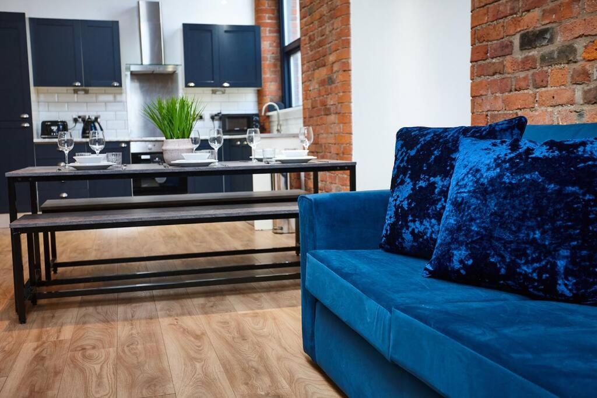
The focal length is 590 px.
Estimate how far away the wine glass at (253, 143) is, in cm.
347.9
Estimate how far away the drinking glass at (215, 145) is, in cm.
335.7
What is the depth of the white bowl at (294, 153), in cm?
340.0
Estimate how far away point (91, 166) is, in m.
3.06
